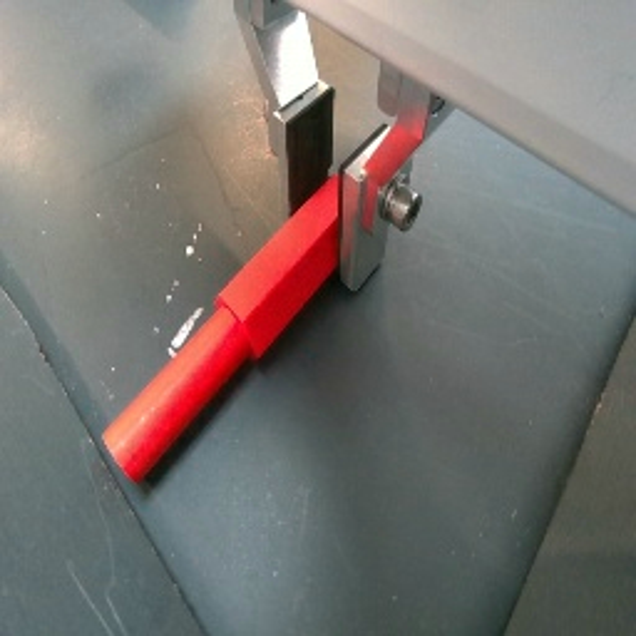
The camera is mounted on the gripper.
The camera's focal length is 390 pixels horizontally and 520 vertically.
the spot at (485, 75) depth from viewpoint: 6 cm.
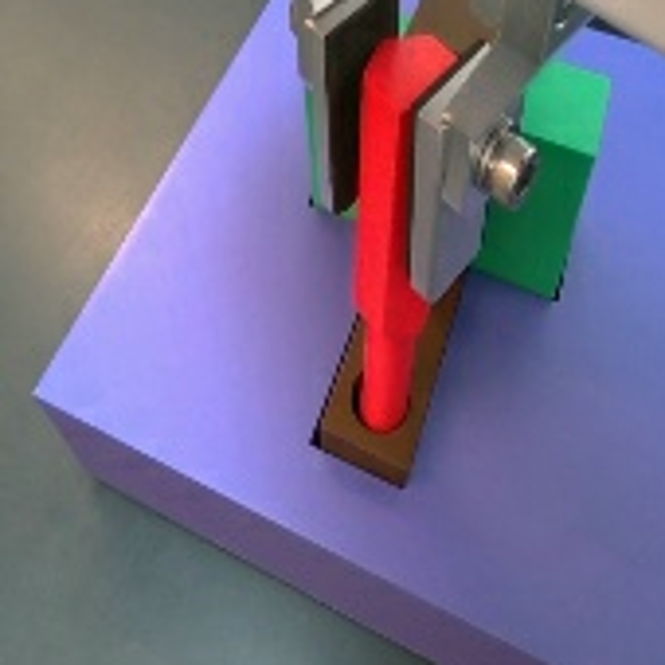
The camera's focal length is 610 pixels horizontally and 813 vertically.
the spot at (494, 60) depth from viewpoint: 12 cm.
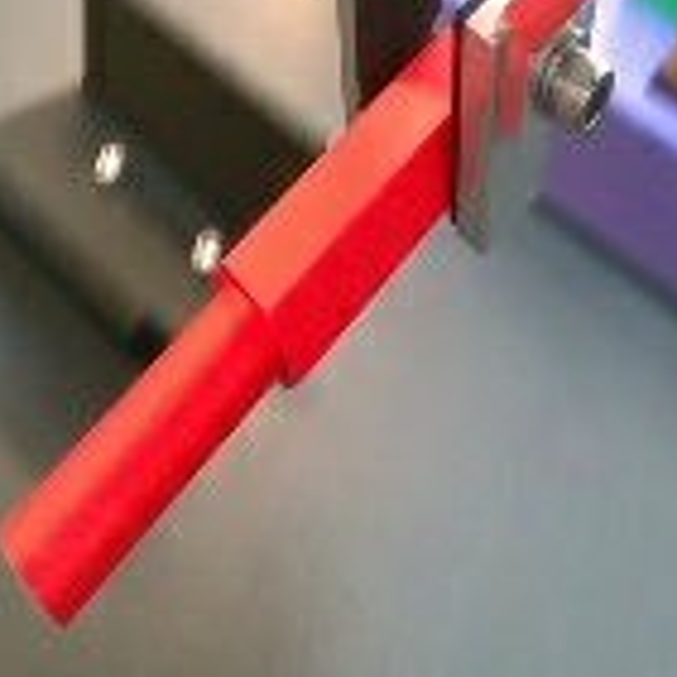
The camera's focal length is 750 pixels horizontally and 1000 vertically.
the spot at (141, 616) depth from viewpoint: 20 cm.
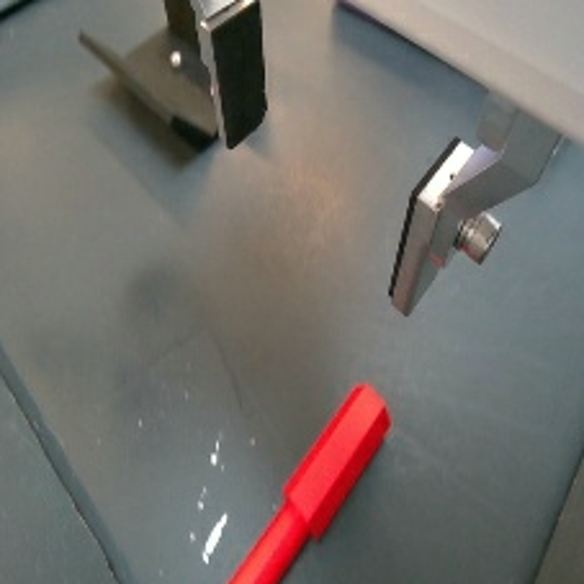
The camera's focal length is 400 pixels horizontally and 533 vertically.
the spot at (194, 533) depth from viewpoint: 19 cm.
